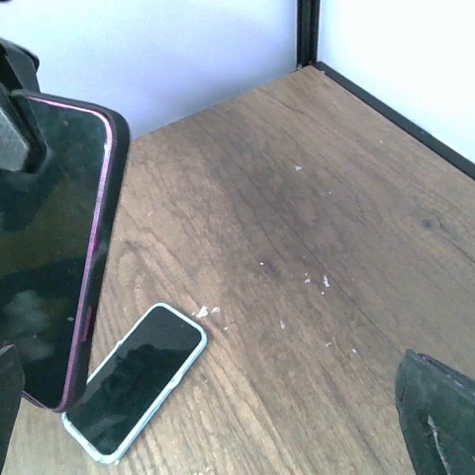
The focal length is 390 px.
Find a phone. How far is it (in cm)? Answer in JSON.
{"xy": [147, 363], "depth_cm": 39.1}
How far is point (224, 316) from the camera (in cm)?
42.1
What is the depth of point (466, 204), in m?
0.459
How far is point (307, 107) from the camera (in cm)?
62.0
